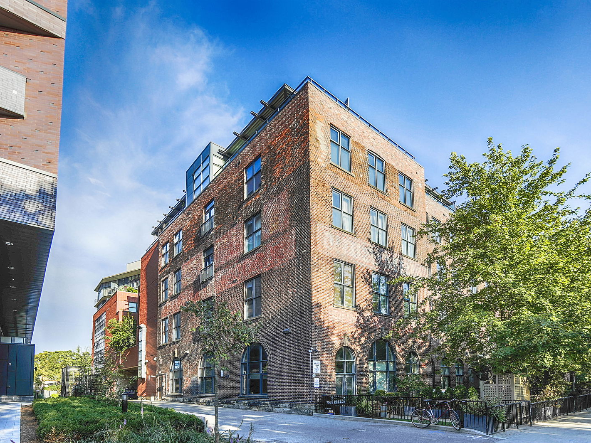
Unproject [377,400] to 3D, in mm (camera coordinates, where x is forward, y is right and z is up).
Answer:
(17578, 3141, -6841)

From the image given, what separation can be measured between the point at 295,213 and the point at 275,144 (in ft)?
15.1

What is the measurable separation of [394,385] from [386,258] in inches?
253

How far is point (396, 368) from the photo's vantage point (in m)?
23.5

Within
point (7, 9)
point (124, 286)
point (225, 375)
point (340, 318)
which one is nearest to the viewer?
point (7, 9)

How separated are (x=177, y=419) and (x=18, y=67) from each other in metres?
12.0

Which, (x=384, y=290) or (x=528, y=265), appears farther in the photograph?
(x=384, y=290)

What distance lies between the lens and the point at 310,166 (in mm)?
21048

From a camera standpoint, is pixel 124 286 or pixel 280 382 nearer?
pixel 280 382

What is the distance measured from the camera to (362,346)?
21.5 metres

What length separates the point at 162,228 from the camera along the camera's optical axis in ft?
140

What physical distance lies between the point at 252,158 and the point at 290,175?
14.5 ft

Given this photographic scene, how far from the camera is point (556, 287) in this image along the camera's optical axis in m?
17.4

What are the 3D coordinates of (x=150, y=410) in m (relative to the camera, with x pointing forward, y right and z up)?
(14.83, -4.76, -6.19)

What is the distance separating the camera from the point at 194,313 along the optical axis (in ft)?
35.7

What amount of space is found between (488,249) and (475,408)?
261 inches

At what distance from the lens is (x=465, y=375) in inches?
1142

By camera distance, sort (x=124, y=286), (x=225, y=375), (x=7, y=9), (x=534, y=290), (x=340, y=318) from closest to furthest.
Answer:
(x=7, y=9)
(x=534, y=290)
(x=340, y=318)
(x=225, y=375)
(x=124, y=286)

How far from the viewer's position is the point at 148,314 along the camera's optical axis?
40666mm

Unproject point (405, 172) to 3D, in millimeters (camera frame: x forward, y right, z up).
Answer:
(28589, 6828, 3064)

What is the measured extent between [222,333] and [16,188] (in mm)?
7482

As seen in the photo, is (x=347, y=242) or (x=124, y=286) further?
(x=124, y=286)

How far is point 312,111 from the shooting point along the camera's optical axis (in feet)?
71.9
